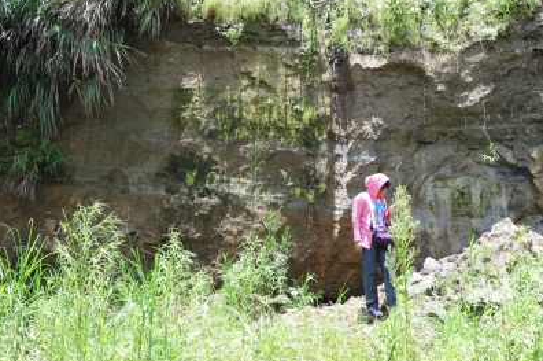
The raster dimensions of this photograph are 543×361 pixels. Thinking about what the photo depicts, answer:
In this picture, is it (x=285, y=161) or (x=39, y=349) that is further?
(x=285, y=161)

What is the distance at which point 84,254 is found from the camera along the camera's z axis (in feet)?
12.1

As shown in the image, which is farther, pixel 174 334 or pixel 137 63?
pixel 137 63

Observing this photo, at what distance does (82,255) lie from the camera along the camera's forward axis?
3.67m

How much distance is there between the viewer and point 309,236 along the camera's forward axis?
667 cm

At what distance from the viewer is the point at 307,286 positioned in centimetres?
659

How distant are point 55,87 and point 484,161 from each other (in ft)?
14.5

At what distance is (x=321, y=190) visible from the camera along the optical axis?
6692mm

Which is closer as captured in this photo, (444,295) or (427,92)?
(444,295)

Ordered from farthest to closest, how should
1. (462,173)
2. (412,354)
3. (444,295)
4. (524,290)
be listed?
(462,173) > (444,295) > (524,290) > (412,354)

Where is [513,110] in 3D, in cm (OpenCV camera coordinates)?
(247, -71, 645)

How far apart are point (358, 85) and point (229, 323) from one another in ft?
11.2

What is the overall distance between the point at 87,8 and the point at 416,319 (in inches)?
187

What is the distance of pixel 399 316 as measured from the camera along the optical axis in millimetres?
3327

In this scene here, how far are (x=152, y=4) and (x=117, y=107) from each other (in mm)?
1156

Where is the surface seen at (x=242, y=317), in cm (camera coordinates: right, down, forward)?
(-17, 83, 411)

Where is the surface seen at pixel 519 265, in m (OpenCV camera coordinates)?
(1.52, 0.53, 3.97)

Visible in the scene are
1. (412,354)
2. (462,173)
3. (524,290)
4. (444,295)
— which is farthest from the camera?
(462,173)

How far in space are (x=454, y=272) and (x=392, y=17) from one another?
3192 millimetres

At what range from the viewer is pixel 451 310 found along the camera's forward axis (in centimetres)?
392

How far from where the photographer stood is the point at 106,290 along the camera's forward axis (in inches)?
180

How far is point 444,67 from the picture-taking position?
669 cm

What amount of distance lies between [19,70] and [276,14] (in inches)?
108
